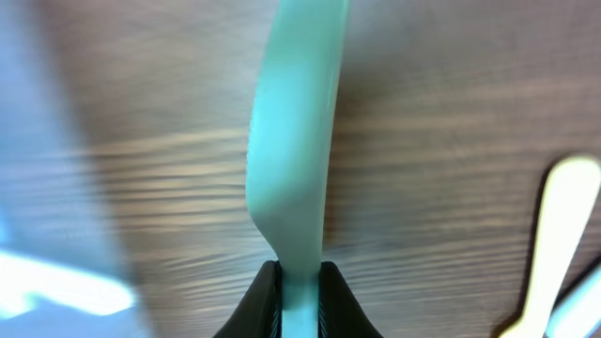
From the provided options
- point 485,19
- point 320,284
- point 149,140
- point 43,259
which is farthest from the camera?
point 43,259

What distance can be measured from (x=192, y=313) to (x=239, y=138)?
121mm

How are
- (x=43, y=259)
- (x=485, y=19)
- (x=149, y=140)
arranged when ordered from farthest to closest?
(x=43, y=259), (x=149, y=140), (x=485, y=19)

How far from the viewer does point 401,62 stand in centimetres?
13.5

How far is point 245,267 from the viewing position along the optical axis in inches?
7.00

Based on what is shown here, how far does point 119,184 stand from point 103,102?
0.146ft

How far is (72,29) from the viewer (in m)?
0.14

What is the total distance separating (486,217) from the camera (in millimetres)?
156

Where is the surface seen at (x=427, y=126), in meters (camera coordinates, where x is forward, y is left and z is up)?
(0.143, -0.061, 0.020)

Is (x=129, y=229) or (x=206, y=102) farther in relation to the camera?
(x=129, y=229)

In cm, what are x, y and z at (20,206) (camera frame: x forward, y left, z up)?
(17.6, 16.2, -2.2)

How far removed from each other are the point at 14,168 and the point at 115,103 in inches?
3.01

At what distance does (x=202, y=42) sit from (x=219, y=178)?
6.7 cm

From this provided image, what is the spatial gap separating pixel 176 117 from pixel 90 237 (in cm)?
9.5

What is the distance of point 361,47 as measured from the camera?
134 millimetres

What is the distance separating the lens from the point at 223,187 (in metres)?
0.16

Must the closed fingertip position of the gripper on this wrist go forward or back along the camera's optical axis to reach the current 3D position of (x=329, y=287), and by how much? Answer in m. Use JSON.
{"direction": "back", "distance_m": 0.021}

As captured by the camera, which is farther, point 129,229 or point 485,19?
point 129,229

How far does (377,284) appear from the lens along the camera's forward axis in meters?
0.17

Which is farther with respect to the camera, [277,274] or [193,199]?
[193,199]

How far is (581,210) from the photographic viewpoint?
0.15m

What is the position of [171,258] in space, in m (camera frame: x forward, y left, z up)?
(0.180, 0.075, -0.054)

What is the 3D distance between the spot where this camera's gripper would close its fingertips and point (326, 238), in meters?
0.07

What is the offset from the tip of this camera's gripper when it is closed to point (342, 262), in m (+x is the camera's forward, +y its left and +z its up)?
(0.077, -0.025, -0.018)

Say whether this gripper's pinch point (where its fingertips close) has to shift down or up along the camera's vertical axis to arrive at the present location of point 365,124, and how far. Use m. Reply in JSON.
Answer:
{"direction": "up", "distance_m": 0.056}

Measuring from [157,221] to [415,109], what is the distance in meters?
0.15

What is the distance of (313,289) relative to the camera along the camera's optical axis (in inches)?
3.77
